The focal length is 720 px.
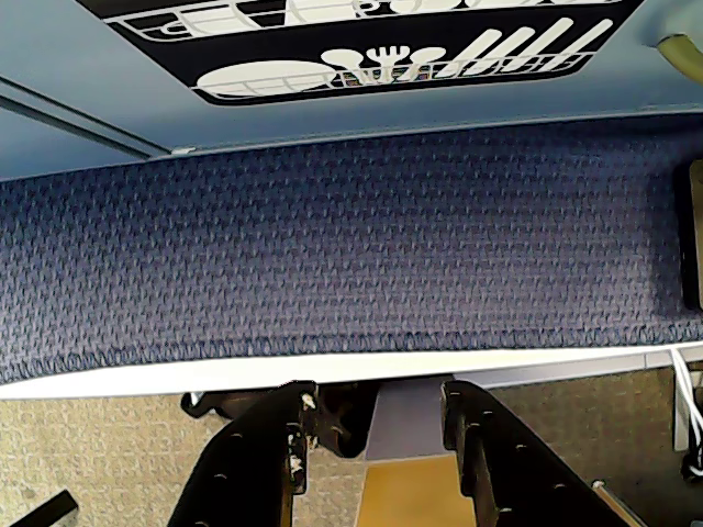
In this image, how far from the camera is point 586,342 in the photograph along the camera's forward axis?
38.2 cm

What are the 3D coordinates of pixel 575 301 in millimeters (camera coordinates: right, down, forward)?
(105, 22, 379)

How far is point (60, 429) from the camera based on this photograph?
1036 mm

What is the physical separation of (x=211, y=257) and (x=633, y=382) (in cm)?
74.8

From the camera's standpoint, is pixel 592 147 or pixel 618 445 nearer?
pixel 592 147

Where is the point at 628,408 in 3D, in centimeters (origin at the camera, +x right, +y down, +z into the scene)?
(34.7, 20.5, 97.0)

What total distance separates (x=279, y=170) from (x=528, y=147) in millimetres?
131

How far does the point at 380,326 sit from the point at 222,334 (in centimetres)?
8.4

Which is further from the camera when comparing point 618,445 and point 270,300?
point 618,445

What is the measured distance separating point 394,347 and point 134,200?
6.23 inches

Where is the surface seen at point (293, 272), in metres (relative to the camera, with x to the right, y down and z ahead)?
(-0.043, 0.007, 0.378)

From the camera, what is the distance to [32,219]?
14.87 inches

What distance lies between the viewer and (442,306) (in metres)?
0.379

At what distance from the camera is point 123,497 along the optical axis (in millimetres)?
1041

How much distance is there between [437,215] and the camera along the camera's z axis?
0.375 m

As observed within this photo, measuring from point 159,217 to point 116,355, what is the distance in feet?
0.259

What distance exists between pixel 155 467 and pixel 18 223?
0.743 meters

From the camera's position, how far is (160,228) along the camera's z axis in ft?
1.239

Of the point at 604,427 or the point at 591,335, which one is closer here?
the point at 591,335

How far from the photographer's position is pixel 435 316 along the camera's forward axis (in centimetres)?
38.0

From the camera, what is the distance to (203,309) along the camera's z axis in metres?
0.381
